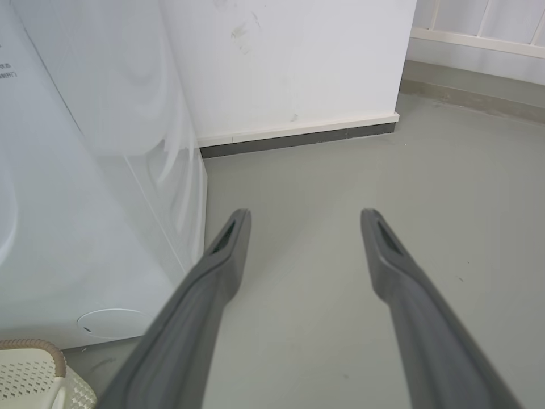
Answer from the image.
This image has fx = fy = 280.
Point [62, 40] is at a depth of 0.25m.
From the viewpoint, point [320, 318] is farther than point [29, 232] by approximately 0.22m.
Point [435, 271] lies at roughly 0.58m from the camera.
The camera sees point [504, 46] at a depth of 1.06m.
